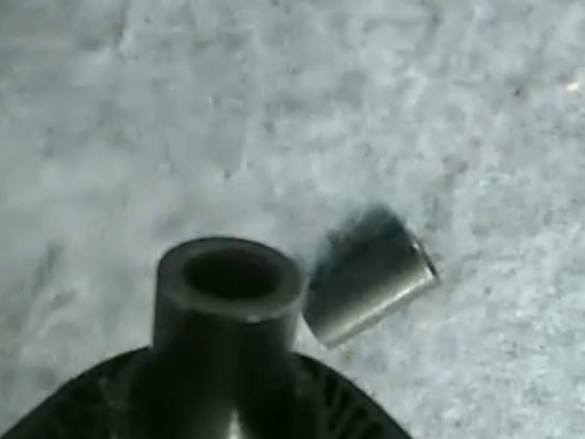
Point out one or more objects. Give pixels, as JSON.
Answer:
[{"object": "dark sleeve", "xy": [228, 301]}]

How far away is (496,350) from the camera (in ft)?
0.757

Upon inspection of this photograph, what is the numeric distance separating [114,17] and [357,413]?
0.127 m

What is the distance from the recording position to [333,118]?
209 mm

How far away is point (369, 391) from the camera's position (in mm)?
236

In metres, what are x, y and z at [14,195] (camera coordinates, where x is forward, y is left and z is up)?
(0.216, 0.072, 0.006)

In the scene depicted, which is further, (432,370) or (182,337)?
(432,370)

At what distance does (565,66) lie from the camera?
205mm

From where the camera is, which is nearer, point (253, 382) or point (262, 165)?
point (253, 382)

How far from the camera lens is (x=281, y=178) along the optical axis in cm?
21.5

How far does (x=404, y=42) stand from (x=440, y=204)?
43 millimetres

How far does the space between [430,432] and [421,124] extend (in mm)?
89

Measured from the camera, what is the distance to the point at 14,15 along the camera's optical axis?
0.201 meters

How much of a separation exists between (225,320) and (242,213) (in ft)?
0.378

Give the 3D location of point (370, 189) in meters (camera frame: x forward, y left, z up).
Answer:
(0.216, -0.020, 0.008)

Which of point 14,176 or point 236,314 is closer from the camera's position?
point 236,314

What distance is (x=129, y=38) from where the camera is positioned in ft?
0.665

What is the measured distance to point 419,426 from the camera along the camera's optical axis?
239 millimetres
